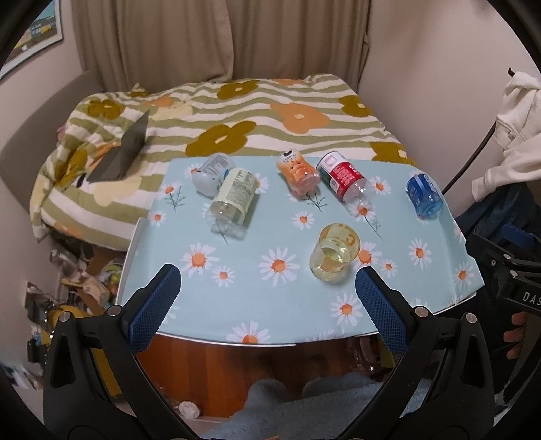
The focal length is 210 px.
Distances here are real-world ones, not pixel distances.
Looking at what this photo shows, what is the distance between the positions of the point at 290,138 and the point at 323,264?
0.66 metres

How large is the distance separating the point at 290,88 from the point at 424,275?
125.4cm

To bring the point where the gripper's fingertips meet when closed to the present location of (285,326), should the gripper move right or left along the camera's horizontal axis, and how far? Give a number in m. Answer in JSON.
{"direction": "right", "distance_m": 0.025}

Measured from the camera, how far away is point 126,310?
6.3 cm

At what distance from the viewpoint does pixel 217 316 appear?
272 mm

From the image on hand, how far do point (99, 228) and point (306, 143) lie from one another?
3.063 ft

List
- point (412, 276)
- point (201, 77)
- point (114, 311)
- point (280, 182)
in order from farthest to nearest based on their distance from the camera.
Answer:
1. point (201, 77)
2. point (280, 182)
3. point (412, 276)
4. point (114, 311)

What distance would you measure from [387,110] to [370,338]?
1288mm

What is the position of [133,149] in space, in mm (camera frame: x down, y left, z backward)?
(-248, 584, -740)

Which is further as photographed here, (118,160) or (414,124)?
(414,124)

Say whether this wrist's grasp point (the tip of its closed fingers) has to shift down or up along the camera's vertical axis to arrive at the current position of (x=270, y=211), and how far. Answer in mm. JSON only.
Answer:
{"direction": "up", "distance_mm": 27}

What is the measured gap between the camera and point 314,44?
1.19m

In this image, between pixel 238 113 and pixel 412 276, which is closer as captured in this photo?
pixel 412 276

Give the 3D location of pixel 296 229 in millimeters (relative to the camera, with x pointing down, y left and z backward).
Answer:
(41, -50, -369)

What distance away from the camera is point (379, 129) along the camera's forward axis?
2.799ft

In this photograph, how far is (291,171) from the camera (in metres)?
0.39

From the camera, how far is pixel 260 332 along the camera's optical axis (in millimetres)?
259

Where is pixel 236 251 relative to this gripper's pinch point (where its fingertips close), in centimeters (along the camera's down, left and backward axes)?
(4.0, 5.4, -21.0)

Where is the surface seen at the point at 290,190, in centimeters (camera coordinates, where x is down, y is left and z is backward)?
(-3.4, -4.6, -42.5)

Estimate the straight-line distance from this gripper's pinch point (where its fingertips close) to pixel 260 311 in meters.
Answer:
0.19

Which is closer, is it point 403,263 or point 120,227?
point 403,263

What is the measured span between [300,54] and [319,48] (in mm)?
163

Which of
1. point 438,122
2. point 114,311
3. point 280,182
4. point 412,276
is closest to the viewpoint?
point 114,311

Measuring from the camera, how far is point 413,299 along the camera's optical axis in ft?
0.91

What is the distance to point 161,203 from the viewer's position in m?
0.40

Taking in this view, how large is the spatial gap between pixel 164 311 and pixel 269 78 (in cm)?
164.6

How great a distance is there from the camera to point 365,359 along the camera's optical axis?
73.7cm
